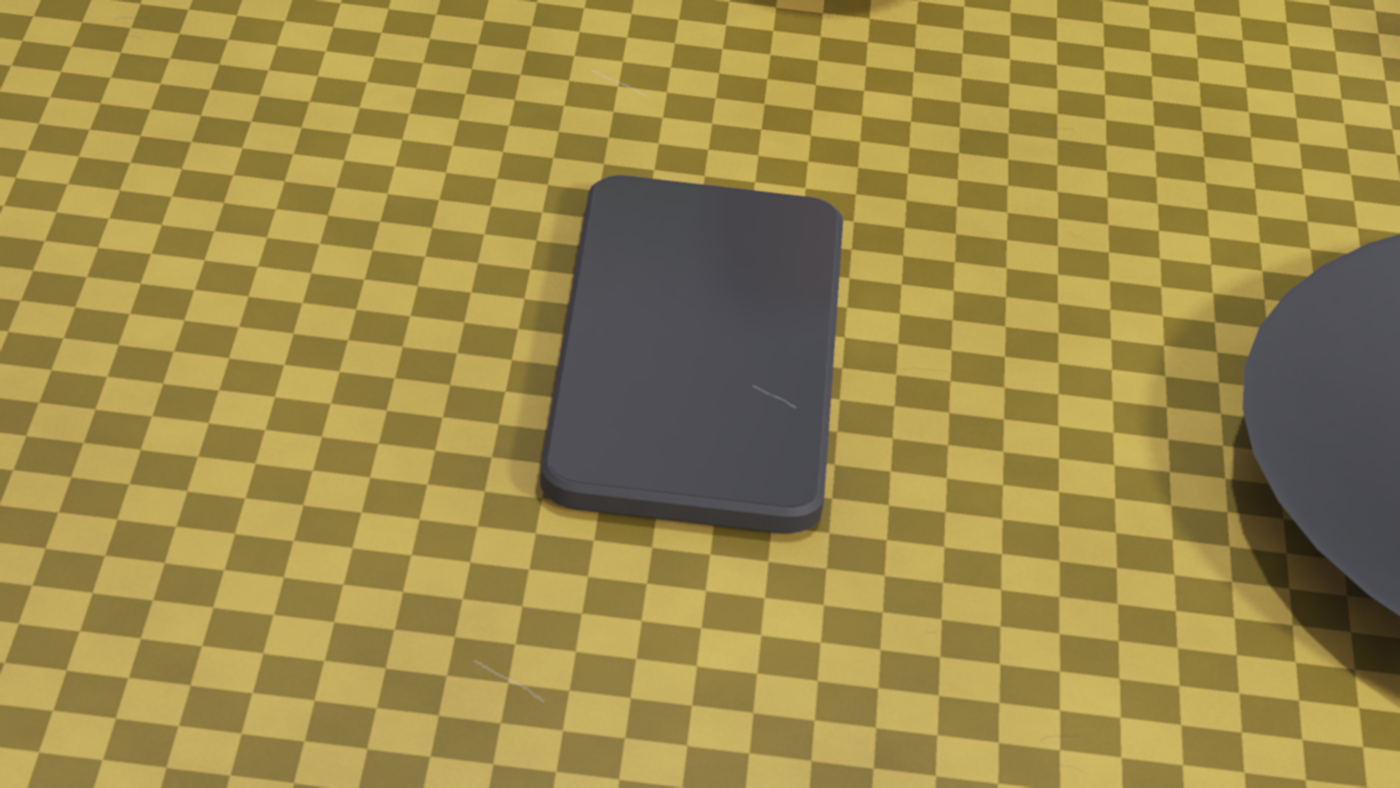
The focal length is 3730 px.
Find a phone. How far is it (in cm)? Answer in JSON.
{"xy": [697, 357], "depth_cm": 96.6}
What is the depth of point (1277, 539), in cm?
93.9
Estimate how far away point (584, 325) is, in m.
0.973
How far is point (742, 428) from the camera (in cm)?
94.2
